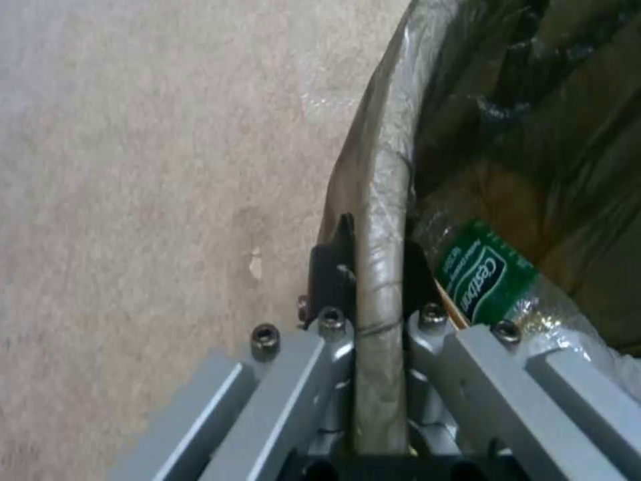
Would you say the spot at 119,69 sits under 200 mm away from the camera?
Nope.
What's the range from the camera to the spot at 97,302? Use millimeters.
385 mm.
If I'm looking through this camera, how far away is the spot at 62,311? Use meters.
0.383 m.
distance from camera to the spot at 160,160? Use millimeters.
434 mm.
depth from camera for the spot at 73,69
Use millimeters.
472 mm.
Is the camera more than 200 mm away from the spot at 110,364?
Yep.
